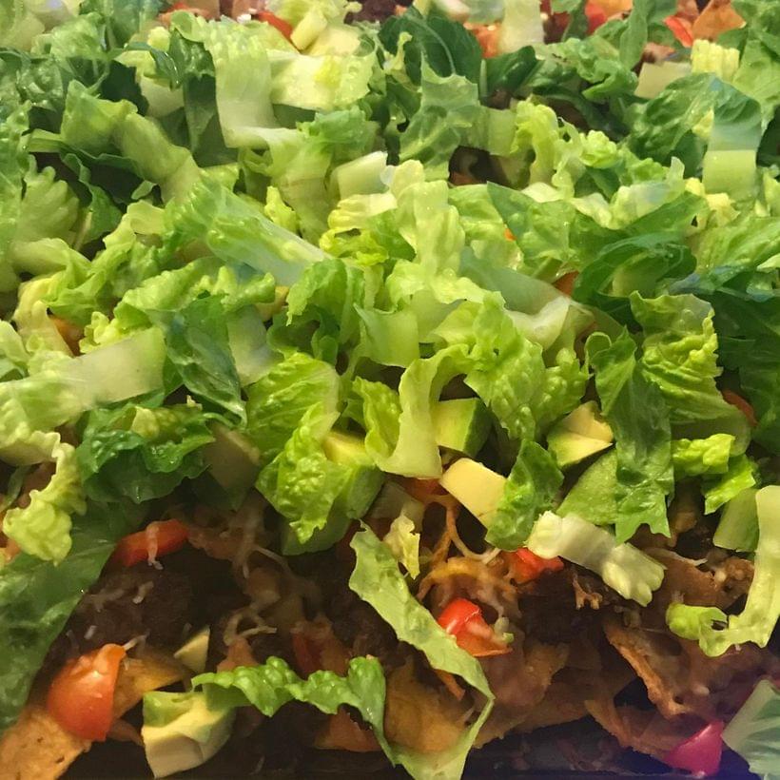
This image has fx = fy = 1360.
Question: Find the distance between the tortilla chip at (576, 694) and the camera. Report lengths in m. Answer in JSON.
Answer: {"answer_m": 0.310}

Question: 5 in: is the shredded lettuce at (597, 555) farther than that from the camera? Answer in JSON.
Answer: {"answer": true}

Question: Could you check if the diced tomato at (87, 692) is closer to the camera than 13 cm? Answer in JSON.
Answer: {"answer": false}

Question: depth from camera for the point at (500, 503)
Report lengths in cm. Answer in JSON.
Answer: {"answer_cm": 29.1}

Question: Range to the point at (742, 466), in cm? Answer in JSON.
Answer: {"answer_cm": 30.0}

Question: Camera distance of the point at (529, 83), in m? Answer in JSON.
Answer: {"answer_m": 0.378}

